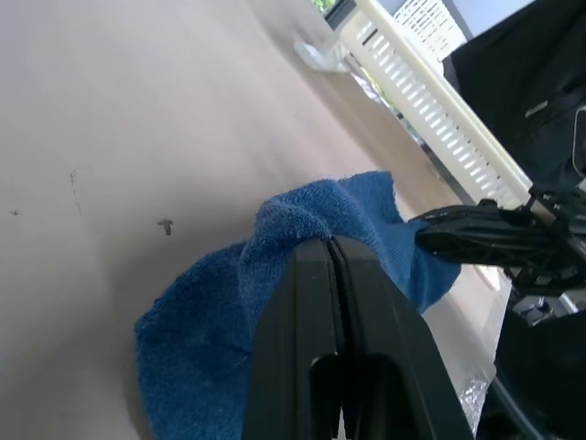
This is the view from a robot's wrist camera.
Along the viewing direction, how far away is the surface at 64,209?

approx. 11.9 centimetres

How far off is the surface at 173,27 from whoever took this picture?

approx. 23.7 centimetres

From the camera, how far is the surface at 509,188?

approx. 36.7 centimetres

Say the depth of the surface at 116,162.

approx. 14.4 centimetres

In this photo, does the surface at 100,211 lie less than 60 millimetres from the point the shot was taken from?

no

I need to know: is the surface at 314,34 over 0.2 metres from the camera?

yes

